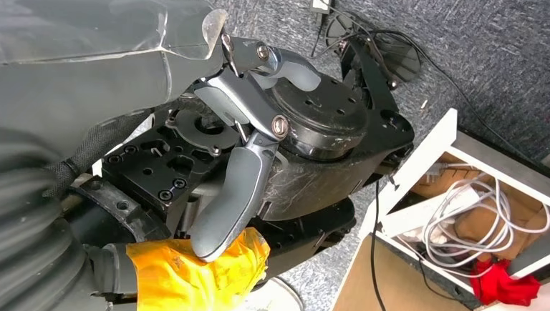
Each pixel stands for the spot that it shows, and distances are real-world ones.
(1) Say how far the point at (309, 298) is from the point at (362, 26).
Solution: The direct distance between the point at (309, 298) and the point at (362, 26) works out to 1.188 meters.
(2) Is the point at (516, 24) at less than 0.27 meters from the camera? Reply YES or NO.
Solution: NO
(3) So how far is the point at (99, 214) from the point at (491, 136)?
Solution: The point at (491, 136) lies at a distance from the point at (99, 214) of about 0.812 meters.
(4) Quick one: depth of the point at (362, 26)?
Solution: The point at (362, 26) is at a depth of 0.740 meters.
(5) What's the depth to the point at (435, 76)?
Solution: Measured from the camera, the point at (435, 76) is 0.719 meters away.
